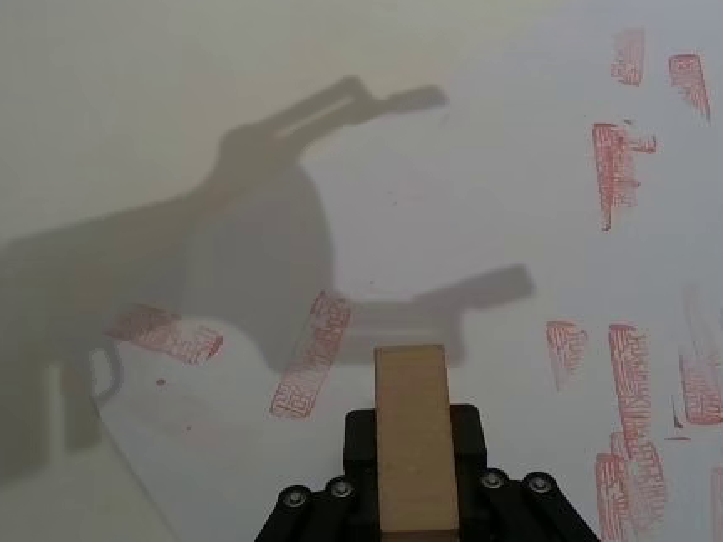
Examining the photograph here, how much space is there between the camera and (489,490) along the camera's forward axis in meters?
0.142

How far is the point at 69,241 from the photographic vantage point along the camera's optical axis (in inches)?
9.24

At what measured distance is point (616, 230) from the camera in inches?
8.71

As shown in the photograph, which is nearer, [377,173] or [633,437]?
[633,437]

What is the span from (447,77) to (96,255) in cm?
14.6

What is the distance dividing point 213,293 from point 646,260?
0.146 m

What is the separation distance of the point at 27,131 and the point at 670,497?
0.260m

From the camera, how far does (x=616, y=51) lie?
0.825ft

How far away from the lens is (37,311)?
8.78 inches

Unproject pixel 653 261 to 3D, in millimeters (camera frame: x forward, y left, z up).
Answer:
(215, -98, 3)

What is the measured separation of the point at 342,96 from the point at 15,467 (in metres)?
0.168

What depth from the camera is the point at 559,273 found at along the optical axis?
0.717 ft

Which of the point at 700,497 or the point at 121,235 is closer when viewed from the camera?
the point at 700,497

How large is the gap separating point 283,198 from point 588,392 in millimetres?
123

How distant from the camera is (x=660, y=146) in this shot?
0.761 feet

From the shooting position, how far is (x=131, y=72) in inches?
10.55

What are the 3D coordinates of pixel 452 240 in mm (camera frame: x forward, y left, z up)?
(228, -32, 11)

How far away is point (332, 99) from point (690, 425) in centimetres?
17.1

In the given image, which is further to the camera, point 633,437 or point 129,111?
point 129,111

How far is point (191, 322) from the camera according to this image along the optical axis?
0.217 m

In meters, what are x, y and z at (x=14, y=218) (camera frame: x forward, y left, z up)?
(0.241, 0.124, 0.019)
